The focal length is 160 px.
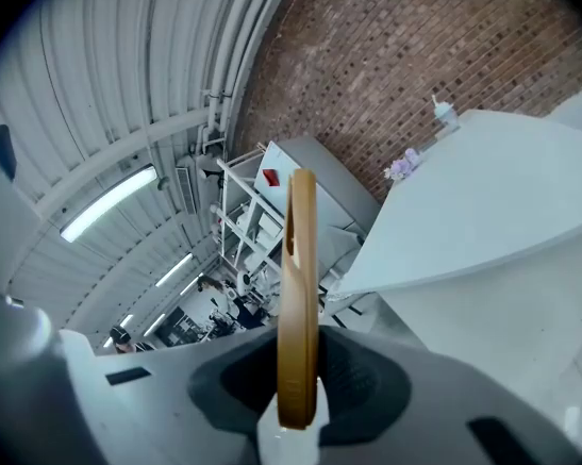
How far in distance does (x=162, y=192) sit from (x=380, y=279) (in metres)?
3.139

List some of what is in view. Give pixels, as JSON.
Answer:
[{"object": "calculator", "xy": [301, 291]}]

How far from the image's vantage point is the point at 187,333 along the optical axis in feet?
13.889

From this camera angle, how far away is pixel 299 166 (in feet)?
3.745

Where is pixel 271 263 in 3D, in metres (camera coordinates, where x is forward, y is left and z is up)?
(2.369, 0.291, -0.462)

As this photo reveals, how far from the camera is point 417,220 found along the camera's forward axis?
1.153 ft

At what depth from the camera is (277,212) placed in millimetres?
1607

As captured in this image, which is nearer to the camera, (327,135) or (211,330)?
(327,135)

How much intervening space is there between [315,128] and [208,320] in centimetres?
584.4

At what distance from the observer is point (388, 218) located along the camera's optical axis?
0.508 metres

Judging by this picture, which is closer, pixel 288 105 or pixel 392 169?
pixel 392 169

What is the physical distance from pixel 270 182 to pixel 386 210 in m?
1.024

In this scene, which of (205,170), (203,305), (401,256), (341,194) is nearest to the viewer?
(401,256)

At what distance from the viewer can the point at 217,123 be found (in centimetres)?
186.3

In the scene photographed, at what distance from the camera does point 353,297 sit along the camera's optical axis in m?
0.833

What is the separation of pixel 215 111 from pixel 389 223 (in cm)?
210.4

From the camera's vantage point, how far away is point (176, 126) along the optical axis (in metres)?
1.516

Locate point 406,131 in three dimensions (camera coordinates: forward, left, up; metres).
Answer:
(1.003, -0.914, 0.840)
